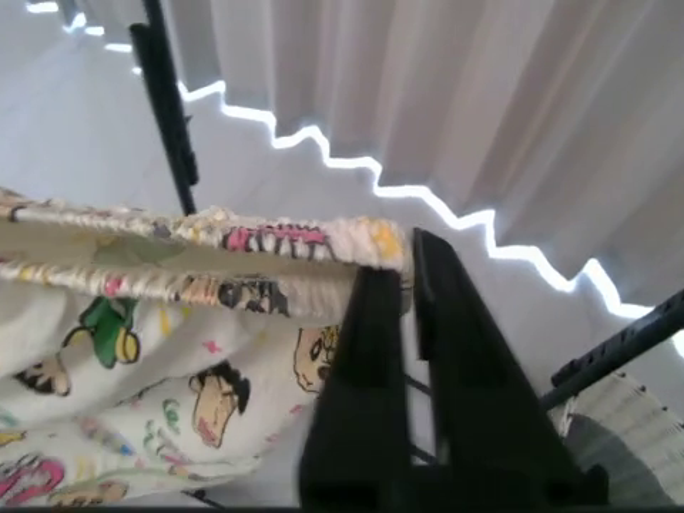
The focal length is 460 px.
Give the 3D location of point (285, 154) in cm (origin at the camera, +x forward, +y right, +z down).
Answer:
(141.9, -17.1, -31.2)

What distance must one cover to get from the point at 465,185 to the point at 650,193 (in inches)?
17.01

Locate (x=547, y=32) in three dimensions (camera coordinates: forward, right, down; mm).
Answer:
(850, 390, -426)

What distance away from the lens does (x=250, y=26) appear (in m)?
1.255

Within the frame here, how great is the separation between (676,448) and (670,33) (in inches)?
27.04

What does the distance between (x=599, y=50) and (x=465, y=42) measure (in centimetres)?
26.4

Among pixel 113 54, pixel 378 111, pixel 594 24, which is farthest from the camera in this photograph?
pixel 113 54

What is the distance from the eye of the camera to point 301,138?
144.0cm

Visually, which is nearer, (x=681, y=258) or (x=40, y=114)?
(x=681, y=258)

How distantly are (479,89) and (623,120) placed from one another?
0.304 m

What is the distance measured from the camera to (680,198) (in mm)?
937

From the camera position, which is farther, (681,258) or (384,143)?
(384,143)

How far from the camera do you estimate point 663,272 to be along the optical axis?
1088 millimetres

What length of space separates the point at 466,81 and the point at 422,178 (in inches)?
13.23

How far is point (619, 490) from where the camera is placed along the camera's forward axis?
83.7 cm

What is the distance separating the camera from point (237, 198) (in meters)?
1.323

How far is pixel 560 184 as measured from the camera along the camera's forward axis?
106.6 cm

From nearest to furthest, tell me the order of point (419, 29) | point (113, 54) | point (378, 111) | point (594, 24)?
point (594, 24) → point (419, 29) → point (378, 111) → point (113, 54)

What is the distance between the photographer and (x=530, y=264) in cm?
127.8

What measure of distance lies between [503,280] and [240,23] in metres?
1.002

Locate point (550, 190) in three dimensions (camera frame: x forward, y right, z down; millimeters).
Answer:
(1086, 502, -161)

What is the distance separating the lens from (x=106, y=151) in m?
1.379

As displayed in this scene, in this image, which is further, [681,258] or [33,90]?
[33,90]
